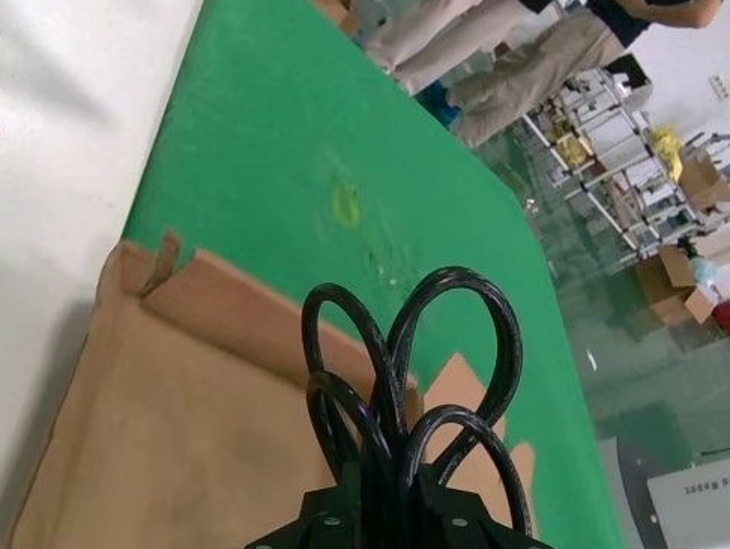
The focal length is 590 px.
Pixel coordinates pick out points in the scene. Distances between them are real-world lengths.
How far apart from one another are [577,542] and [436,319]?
0.246 meters

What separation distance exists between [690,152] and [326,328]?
519.6 centimetres

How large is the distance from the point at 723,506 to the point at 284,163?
7.021ft

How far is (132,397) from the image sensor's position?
0.916 ft

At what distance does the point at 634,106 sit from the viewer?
13.077ft

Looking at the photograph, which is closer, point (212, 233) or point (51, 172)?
point (51, 172)

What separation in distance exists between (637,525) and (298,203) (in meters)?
1.952

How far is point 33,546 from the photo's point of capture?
19.1 cm

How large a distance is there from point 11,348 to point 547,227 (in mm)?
3861

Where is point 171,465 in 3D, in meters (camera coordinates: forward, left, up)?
(0.279, 0.093, -0.091)

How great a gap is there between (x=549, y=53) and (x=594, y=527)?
235.5cm

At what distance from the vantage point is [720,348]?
6080 mm

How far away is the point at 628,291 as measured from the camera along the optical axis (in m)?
4.575

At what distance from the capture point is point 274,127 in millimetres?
492

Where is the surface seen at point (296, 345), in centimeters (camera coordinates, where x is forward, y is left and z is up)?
(33.8, 3.9, -4.0)

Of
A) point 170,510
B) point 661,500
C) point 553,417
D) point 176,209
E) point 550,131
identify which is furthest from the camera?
point 550,131

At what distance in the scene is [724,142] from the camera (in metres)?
5.215

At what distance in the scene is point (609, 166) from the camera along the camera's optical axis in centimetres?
449.6

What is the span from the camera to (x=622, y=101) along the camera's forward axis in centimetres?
373.5

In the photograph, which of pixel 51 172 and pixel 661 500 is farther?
pixel 661 500

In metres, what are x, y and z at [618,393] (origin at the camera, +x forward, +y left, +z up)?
(3.354, -1.428, -0.670)

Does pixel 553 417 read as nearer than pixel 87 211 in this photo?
No

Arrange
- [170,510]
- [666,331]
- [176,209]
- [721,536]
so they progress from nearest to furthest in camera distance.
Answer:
[170,510], [176,209], [721,536], [666,331]
